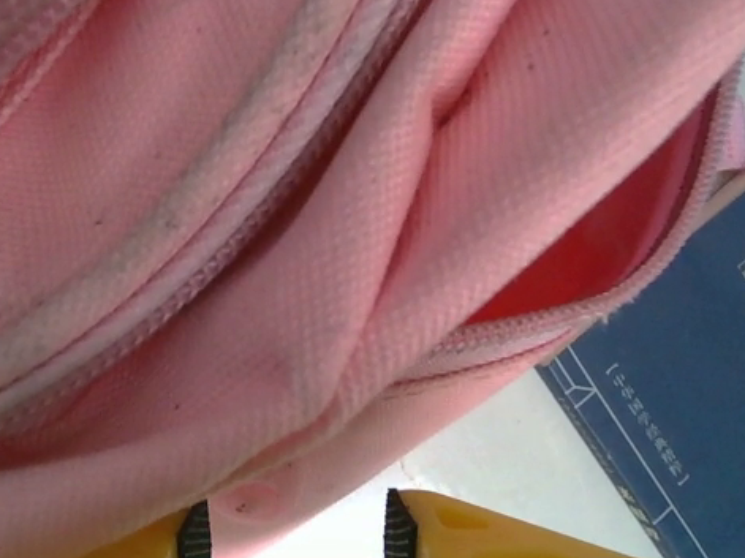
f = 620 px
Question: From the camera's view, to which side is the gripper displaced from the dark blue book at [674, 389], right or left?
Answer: left

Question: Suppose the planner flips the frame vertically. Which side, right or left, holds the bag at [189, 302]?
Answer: left

